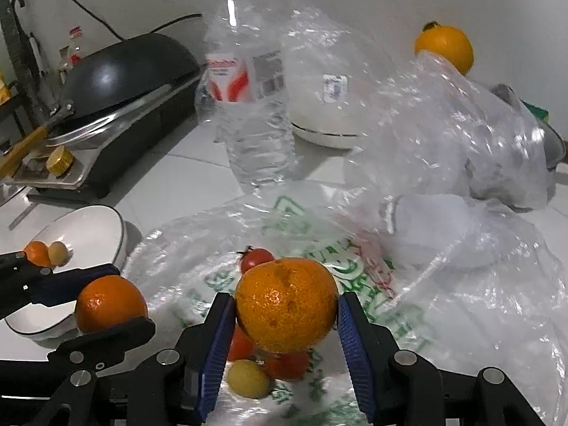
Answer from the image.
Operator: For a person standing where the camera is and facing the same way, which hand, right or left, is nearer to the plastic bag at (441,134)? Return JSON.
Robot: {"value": "right"}
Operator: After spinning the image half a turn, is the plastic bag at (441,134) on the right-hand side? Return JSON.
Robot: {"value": "no"}
